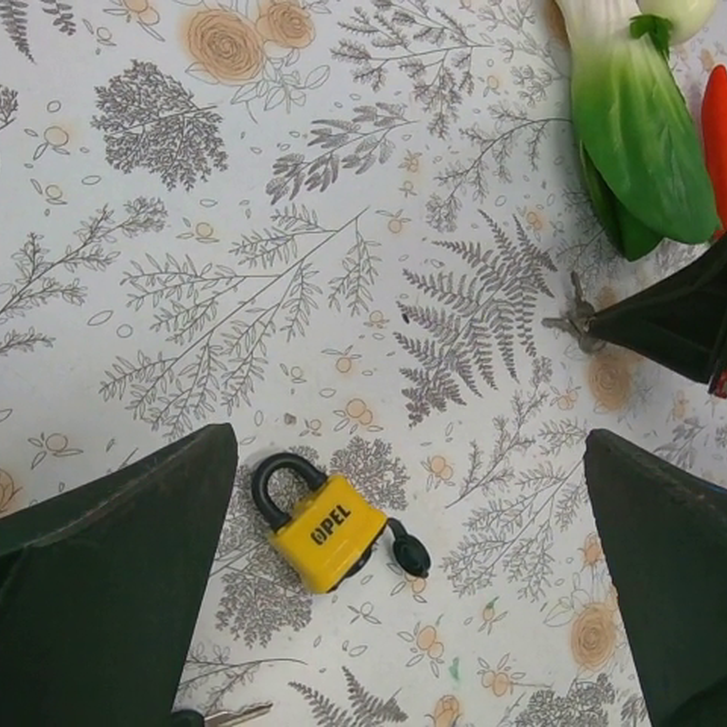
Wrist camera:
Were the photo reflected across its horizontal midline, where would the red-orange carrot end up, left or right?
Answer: Right.
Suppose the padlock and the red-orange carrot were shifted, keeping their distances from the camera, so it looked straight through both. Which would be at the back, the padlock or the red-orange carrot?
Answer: The red-orange carrot.
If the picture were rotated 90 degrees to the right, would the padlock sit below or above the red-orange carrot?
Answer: Above.
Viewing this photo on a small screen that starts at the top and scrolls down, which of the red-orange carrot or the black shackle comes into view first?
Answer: The red-orange carrot.
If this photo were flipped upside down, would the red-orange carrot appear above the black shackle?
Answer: No.
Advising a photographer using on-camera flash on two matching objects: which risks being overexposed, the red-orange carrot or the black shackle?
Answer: The black shackle.
